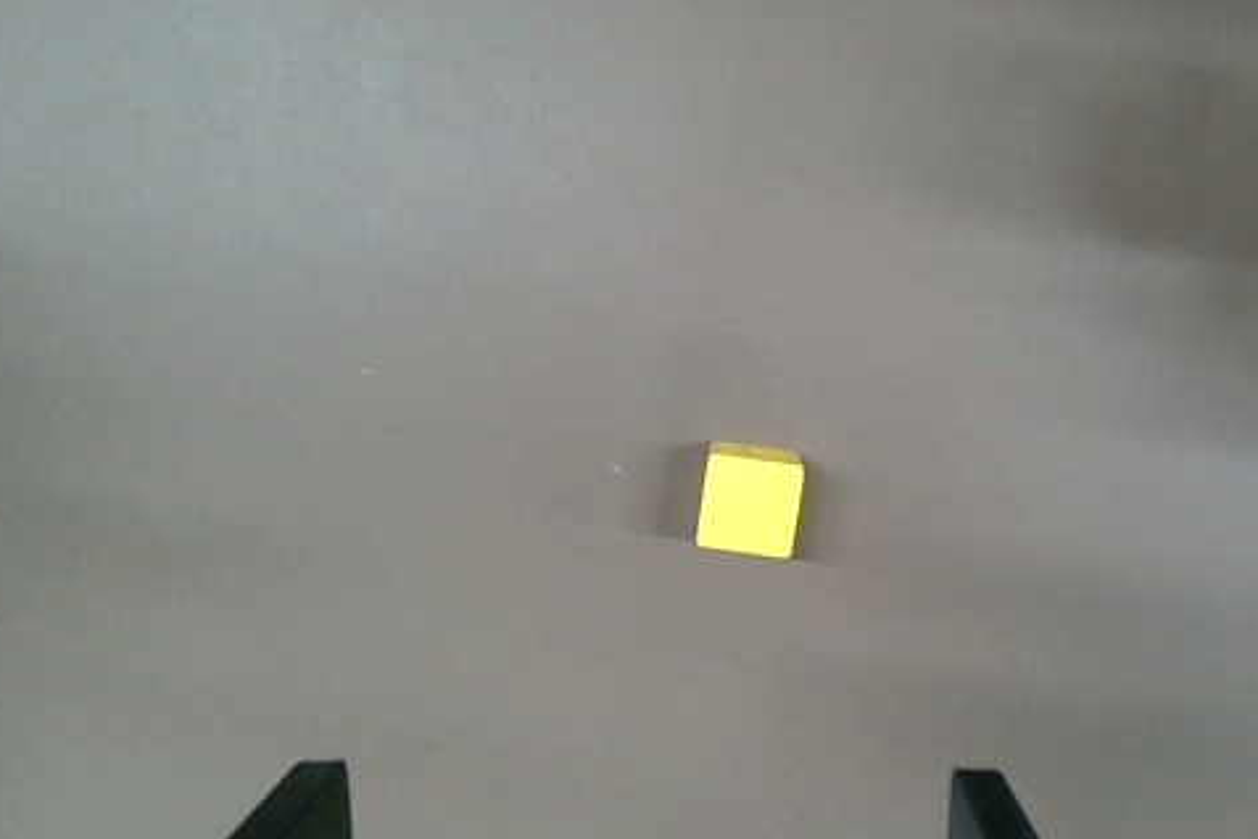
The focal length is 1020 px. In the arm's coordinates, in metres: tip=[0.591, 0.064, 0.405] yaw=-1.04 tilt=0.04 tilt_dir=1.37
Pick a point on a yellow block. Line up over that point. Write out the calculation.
Yellow block: pixel (752, 486)
Going straight down, the gripper lands at: (717, 475)
Error right in the image ≈ 0.018 m
Error up in the image ≈ -0.006 m
Image right, in the arm's axes = (cos(yaw), sin(yaw)) = (cos(-1.04), sin(-1.04)) = (0.506, -0.862)
Image up, in the arm's axes = (-sin(yaw), cos(yaw)) = (0.862, 0.506)
Move = error right × image right + error up × image up = 0.018 × (0.506, -0.862) + (-0.006) × (0.862, 0.506) = (0.004, -0.019) m
Goal = tip + move = (0.591, 0.064) + (0.004, -0.019) = (0.595, 0.045) m
Length of the move = √(0.004² + (-0.019)²) = 0.019 m
Already lined up (within 0.02 m)? 0.019 < 0.02, so yes
